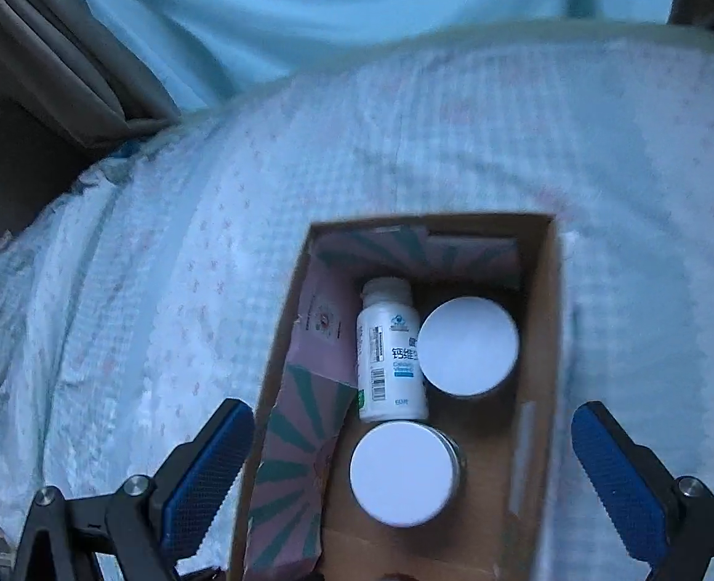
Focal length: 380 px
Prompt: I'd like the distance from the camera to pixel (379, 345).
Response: ~258mm

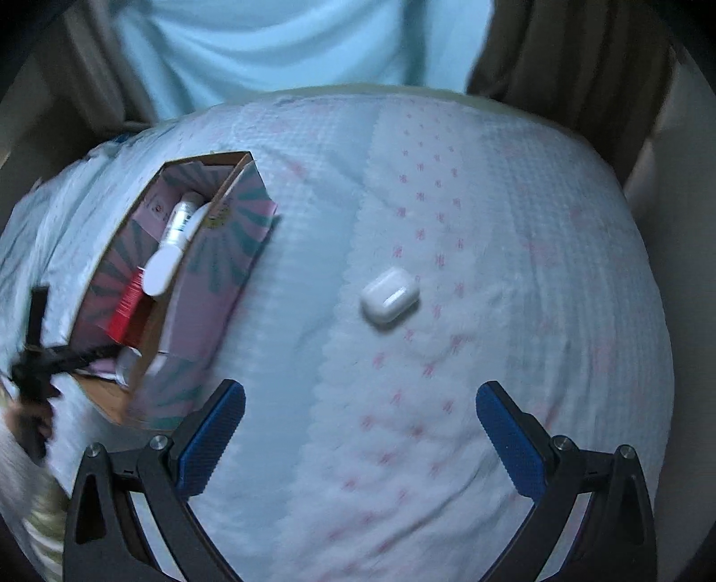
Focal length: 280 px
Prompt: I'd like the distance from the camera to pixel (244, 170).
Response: ~264mm

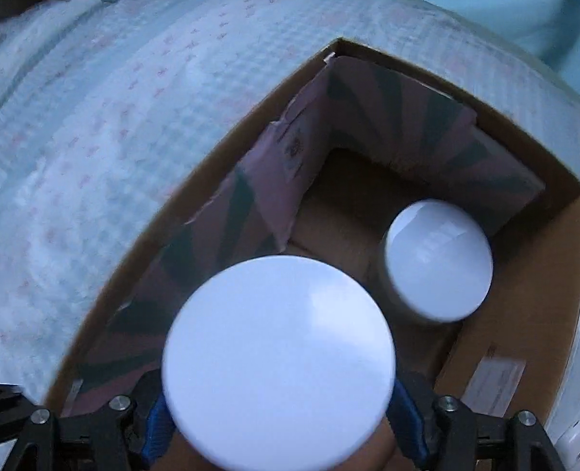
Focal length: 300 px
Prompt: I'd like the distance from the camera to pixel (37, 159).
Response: ~252mm

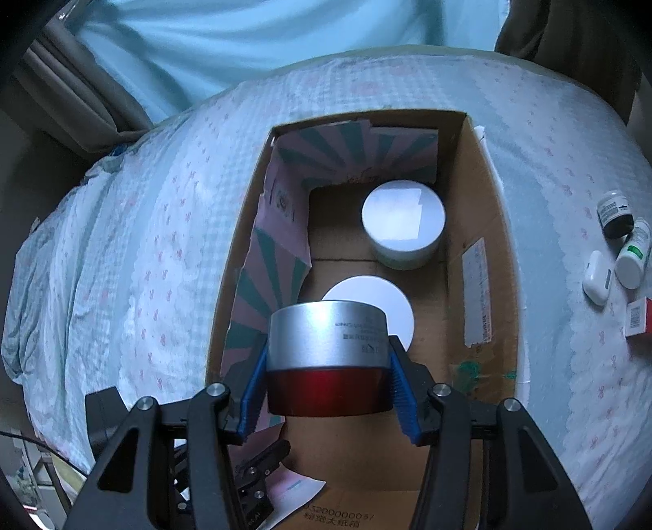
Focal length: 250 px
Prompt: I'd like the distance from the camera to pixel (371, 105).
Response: ~293mm

